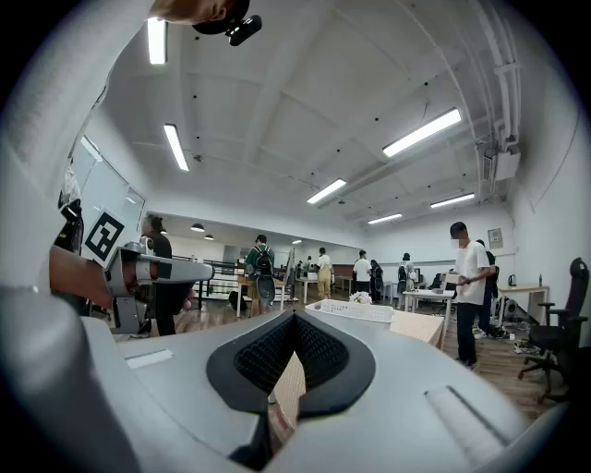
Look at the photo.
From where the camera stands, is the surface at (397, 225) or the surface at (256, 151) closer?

the surface at (256, 151)

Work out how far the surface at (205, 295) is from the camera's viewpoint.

about 3.01 meters

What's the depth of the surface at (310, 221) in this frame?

about 4.65 meters

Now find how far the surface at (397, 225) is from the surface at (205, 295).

about 6.49 meters

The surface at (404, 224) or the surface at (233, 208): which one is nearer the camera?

the surface at (233, 208)

